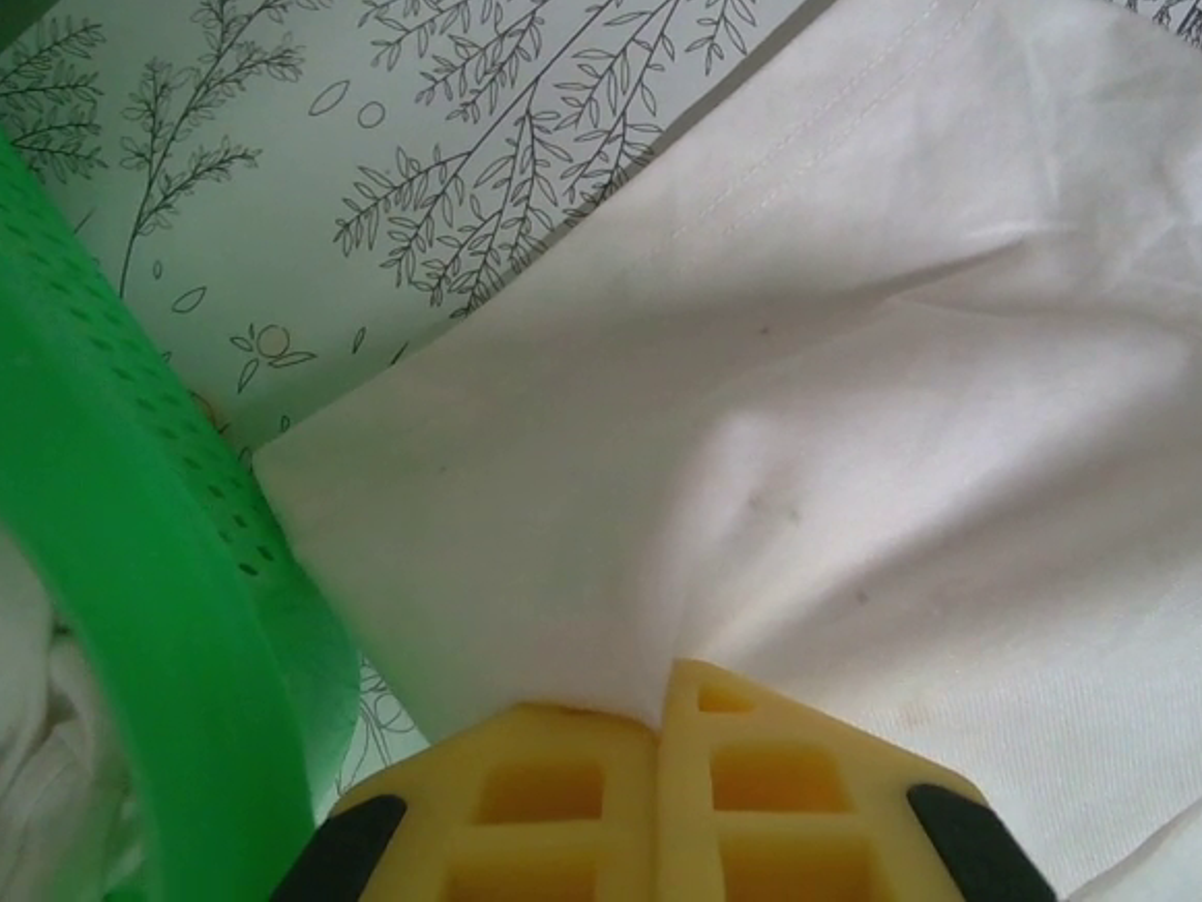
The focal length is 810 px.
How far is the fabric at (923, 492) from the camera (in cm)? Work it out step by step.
True span ≈ 16.3 cm
Endpoints: (658, 158), (1177, 813)
Span in pixels = √((1177 − 658)² + (813 − 158)²) = 836 px
Distance = focal length × true span / span in pixels = 810 × 16.3 / 836 = 15.8 cm
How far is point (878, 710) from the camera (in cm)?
14.2
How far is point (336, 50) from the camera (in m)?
0.184
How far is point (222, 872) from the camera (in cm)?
7.7
